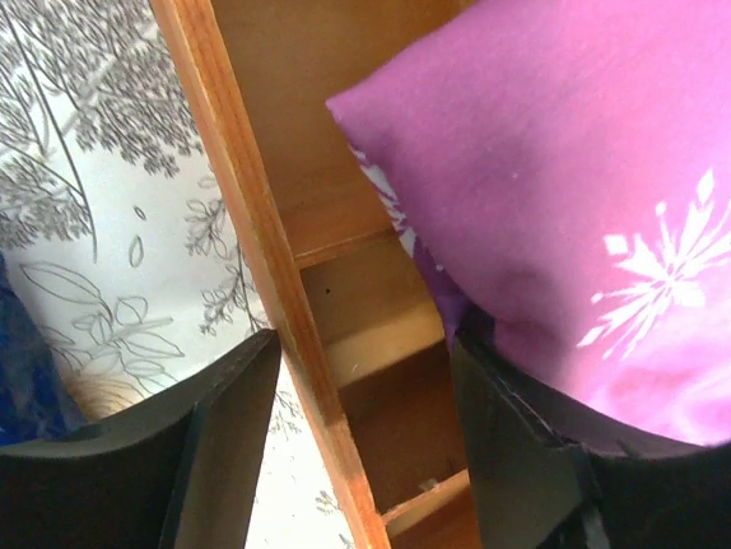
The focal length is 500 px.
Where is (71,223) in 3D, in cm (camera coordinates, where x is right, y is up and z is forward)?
(-7.9, 1.4, 13.4)

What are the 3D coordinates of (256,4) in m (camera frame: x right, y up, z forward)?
(-0.029, 0.073, 0.134)

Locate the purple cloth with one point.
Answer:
(577, 185)

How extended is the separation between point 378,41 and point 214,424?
11.9 centimetres

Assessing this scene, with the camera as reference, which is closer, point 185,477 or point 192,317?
point 185,477

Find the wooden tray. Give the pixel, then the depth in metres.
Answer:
[348, 287], 0.169 metres

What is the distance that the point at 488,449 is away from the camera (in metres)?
0.106

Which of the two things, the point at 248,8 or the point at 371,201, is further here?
the point at 371,201

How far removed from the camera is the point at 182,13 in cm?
9.1

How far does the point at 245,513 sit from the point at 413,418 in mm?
87

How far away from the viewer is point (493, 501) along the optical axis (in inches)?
4.05

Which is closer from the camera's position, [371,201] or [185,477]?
[185,477]

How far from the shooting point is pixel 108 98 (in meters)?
0.129

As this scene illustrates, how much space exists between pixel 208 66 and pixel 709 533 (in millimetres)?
101

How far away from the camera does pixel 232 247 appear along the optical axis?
0.503 ft

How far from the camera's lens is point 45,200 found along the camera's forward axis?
0.426 ft

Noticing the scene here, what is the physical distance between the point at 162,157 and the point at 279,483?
0.407ft

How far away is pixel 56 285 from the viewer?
137 millimetres

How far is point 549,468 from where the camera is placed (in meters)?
0.070
